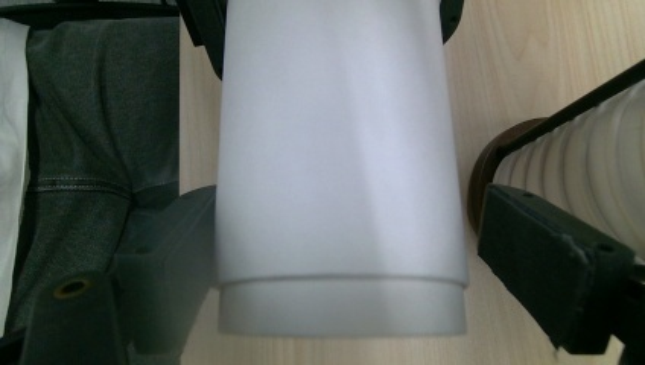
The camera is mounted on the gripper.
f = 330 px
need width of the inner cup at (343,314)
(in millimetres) Around 14 millimetres, I'd say.
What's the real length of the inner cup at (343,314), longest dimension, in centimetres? I'd guess 6.4 centimetres.
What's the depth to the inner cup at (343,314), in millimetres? Approximately 78 millimetres.
